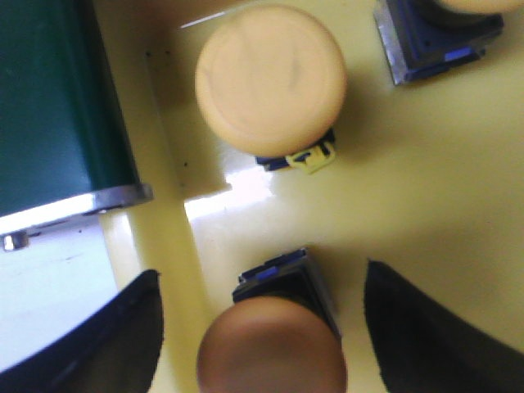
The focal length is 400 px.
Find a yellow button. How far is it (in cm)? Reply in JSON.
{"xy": [272, 81], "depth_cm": 10.4}
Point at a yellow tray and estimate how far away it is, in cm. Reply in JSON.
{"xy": [421, 192], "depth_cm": 16.9}
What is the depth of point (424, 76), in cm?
15.6
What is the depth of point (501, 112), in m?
0.165
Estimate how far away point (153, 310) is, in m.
0.102
